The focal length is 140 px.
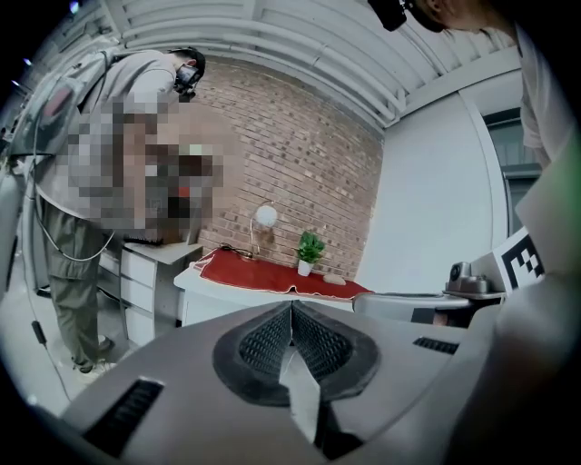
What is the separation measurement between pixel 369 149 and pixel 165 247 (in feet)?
6.404

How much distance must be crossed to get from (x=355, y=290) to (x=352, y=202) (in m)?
0.781

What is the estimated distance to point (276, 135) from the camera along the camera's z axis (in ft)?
3.169

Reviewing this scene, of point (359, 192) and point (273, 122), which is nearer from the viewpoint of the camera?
point (273, 122)

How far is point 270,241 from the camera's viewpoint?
1.016 m

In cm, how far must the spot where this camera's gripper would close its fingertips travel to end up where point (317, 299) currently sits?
50.4

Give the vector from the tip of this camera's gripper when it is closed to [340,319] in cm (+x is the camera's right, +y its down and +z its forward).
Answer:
(2.4, 0.0, -3.6)

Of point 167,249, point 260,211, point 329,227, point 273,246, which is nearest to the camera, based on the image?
point 167,249

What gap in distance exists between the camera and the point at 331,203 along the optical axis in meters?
1.146

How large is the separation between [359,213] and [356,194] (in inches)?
7.43

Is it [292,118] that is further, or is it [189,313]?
[292,118]

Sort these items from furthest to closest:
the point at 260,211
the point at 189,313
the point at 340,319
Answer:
1. the point at 260,211
2. the point at 189,313
3. the point at 340,319

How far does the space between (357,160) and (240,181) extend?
1135 millimetres

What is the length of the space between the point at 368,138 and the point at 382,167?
373 millimetres

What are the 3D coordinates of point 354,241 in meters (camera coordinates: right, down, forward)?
(0.625, 0.077, 1.245)

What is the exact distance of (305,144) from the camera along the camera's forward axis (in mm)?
1041

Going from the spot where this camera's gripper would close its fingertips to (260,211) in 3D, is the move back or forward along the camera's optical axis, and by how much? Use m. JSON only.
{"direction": "forward", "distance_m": 0.681}

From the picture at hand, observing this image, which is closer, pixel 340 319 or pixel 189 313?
pixel 340 319

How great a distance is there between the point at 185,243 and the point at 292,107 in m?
1.403

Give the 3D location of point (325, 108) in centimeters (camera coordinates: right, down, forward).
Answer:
(36.4, -126.1, 108.0)

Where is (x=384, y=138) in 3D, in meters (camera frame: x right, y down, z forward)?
(1.212, -1.210, 1.336)

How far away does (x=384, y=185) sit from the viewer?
1246 millimetres

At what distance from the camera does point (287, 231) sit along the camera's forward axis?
1047 millimetres

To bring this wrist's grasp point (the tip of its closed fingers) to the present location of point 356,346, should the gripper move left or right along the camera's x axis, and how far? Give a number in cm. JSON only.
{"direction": "right", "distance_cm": 2.2}

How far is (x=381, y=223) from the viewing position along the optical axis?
46.51 inches

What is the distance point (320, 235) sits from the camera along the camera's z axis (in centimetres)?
113.2

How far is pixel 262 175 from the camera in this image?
96.2 cm
